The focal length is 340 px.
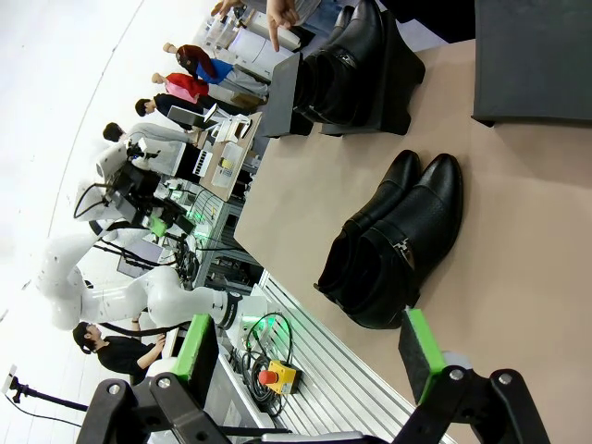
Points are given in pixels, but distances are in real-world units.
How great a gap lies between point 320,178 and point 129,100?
3.241 meters

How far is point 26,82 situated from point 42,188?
1.215 m

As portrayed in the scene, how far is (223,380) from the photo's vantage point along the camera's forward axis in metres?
1.113

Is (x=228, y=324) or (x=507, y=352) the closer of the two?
(x=507, y=352)

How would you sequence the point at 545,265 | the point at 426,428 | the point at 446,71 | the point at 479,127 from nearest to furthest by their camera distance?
the point at 426,428
the point at 545,265
the point at 479,127
the point at 446,71

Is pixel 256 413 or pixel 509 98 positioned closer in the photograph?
pixel 509 98

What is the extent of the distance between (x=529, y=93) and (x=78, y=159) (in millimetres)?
3781

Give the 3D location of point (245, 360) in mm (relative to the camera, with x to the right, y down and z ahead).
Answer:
(-173, 445, 1065)

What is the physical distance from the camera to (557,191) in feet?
1.011

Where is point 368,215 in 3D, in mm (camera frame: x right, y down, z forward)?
(107, -20, 492)

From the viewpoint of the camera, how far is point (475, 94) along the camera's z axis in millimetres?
377

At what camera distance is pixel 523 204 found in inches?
13.69

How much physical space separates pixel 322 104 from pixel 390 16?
0.743ft

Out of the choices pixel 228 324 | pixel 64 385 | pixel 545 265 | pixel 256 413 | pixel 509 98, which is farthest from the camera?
pixel 64 385

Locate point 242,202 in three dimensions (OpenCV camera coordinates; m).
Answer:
(-0.342, -0.167, 2.103)

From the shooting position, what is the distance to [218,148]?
240.1 cm

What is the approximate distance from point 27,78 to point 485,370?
13.931 feet

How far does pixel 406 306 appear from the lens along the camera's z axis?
1.429 ft

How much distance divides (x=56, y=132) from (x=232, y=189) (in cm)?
243.1

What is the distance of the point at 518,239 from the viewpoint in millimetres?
342

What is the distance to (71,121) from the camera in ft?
9.445

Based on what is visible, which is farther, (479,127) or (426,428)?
(479,127)

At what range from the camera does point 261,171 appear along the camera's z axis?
119.0cm
